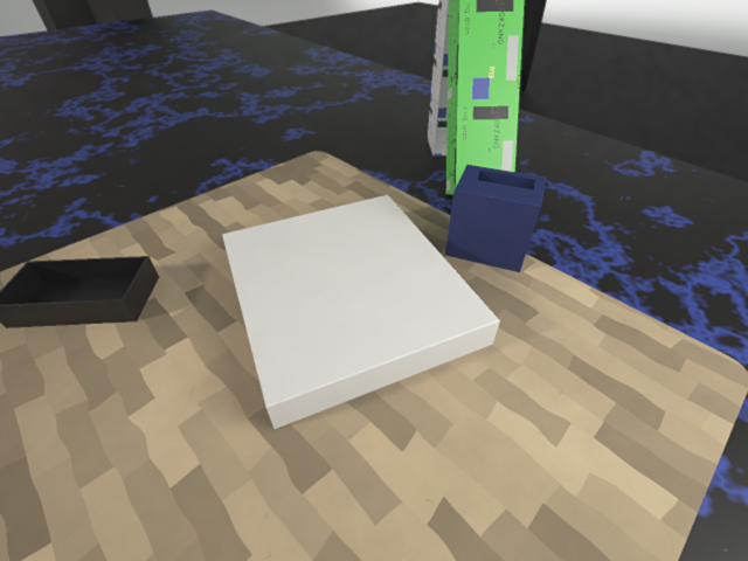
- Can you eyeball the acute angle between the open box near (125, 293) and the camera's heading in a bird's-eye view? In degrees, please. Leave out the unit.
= 87
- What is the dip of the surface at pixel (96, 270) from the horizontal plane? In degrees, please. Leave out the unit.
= 90
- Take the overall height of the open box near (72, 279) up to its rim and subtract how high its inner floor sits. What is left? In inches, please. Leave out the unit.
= 0.9
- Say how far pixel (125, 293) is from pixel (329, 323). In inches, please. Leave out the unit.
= 6.3
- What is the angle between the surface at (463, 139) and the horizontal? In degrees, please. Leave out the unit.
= 60
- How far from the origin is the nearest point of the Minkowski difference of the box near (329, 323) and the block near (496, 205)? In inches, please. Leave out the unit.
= 0.9
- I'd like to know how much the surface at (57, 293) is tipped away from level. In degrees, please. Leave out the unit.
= 0
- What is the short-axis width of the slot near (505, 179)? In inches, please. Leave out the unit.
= 0.7
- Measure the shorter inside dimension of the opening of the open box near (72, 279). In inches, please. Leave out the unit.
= 1.9
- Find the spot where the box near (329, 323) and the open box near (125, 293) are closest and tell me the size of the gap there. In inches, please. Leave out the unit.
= 2.4
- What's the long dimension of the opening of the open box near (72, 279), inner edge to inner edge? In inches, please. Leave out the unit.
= 3.7
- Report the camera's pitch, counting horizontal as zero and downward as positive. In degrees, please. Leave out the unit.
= 43
